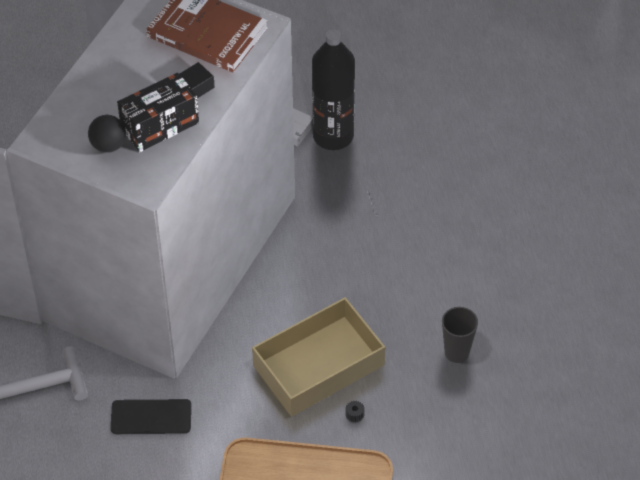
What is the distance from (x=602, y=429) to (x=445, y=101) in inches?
34.03

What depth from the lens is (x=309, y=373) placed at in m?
3.708

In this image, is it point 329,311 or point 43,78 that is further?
point 43,78

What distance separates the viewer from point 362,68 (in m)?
4.182

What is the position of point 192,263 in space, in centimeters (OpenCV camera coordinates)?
(-23.7, 4.4, 354.4)

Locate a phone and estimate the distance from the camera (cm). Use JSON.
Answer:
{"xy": [151, 416], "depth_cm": 364.6}

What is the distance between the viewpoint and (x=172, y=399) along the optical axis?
144.42 inches

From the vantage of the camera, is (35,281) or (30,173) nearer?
(30,173)

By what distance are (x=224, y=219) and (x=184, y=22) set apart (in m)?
0.382

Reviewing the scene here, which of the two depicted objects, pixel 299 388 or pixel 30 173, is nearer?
pixel 30 173

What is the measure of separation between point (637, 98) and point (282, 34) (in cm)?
96.6

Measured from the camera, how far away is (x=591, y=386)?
12.109ft

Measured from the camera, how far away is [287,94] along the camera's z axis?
3.682m

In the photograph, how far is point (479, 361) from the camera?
3726mm

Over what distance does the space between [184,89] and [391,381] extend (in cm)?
74.7

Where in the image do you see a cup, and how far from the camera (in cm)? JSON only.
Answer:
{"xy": [458, 333], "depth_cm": 372.8}

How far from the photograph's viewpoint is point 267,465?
3587 millimetres

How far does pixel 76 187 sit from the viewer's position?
3.339m

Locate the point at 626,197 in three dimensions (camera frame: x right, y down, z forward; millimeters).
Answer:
(637, -88, 3966)
